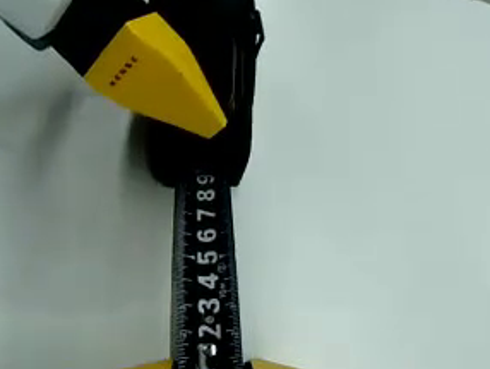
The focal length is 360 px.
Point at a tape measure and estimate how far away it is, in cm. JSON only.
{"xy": [206, 332], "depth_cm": 11.5}
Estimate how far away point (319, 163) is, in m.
0.180
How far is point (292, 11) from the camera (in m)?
0.272
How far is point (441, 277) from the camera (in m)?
0.143
